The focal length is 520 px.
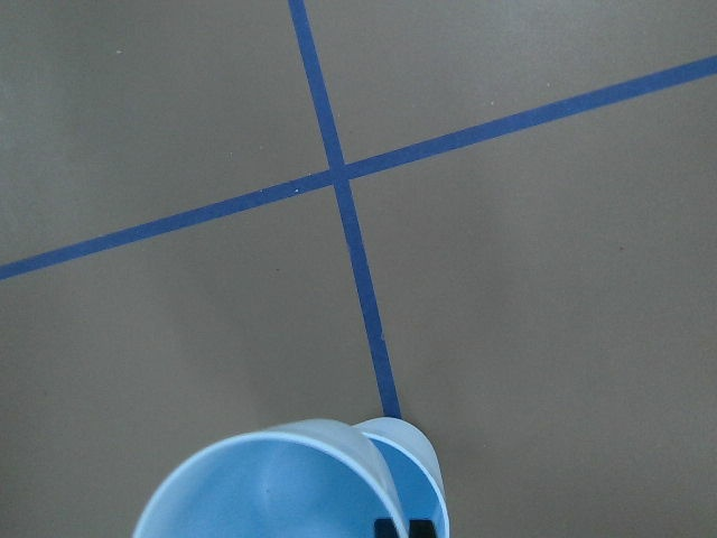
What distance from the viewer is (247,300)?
1.068 feet

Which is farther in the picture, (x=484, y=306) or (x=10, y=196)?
(x=10, y=196)

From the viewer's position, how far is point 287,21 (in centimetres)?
33.3

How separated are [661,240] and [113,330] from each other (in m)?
0.338

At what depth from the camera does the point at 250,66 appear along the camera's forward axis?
336 millimetres

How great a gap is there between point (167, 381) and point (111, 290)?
0.073 metres

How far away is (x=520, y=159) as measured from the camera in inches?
11.66

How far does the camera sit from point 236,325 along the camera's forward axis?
326 millimetres

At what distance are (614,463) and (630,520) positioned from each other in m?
0.030

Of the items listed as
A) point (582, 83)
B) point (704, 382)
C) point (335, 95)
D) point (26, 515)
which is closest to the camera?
point (704, 382)

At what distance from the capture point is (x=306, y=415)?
31.2cm

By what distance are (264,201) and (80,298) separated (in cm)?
14.7

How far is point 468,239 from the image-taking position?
299 mm

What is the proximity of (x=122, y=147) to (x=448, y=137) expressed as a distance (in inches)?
8.64

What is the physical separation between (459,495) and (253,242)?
193 millimetres

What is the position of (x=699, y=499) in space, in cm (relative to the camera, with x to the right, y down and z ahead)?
(17.6, 12.0, 26.5)

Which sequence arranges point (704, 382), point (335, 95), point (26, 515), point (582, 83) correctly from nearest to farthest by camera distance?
point (704, 382) → point (582, 83) → point (335, 95) → point (26, 515)

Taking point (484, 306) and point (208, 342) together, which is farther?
point (208, 342)

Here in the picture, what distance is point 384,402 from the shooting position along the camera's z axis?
0.303 meters

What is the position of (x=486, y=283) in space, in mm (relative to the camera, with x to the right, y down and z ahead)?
(73, 9, 295)

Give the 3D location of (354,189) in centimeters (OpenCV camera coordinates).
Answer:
(-0.3, -4.7, 31.6)

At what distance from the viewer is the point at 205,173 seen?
0.338 metres
